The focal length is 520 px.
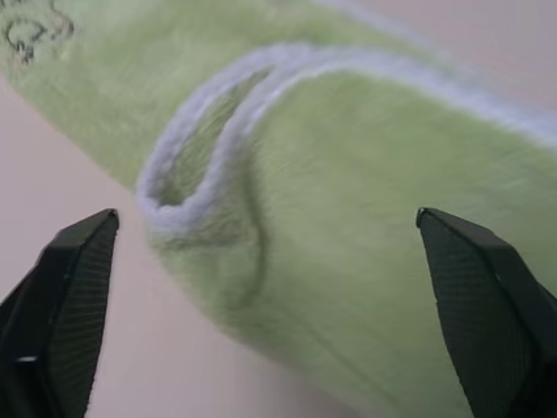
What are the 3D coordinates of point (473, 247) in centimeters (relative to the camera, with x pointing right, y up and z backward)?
(3.7, -0.7, -10.2)

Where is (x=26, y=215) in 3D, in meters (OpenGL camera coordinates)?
(-0.116, -0.003, -0.228)

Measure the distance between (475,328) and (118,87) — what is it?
0.191 metres

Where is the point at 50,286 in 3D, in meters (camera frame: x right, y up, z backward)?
(-0.040, -0.013, -0.086)

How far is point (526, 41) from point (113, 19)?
0.185 metres

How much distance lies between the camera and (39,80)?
0.240m

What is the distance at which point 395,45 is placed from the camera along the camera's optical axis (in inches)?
8.97

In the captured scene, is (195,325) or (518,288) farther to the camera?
(195,325)

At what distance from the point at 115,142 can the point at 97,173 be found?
1.7 cm

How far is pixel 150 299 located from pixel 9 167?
9.2 centimetres

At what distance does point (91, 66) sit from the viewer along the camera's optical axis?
0.237m

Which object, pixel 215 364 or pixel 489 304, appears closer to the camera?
pixel 489 304

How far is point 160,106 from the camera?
230 mm

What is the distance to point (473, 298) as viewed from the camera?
3.98 inches

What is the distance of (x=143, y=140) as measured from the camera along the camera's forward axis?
0.228m

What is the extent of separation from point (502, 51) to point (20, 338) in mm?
218

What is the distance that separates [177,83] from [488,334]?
18.0 centimetres

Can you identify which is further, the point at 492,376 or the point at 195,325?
the point at 195,325

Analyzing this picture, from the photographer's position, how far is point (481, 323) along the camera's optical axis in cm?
9.7

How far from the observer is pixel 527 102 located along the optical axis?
0.220 meters

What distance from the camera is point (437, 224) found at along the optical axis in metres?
0.121
